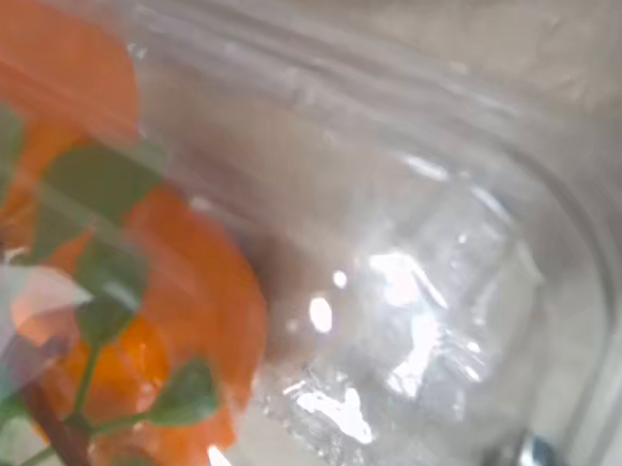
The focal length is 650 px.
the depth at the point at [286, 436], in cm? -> 18
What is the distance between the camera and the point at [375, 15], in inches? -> 5
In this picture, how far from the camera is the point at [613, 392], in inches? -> 5
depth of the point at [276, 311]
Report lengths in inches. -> 6
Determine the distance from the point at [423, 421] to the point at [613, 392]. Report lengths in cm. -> 4
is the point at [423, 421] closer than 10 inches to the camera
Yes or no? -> yes
